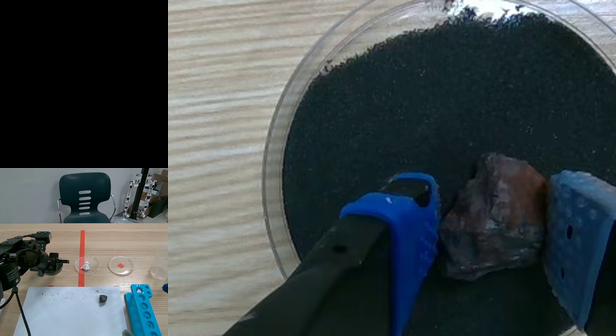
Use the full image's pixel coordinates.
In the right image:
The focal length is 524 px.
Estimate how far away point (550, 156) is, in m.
0.124
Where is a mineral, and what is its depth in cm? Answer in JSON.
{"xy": [492, 233], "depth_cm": 13.5}
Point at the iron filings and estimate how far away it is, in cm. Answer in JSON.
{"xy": [453, 106], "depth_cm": 12.2}
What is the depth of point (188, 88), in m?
0.120
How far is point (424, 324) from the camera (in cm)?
12.5
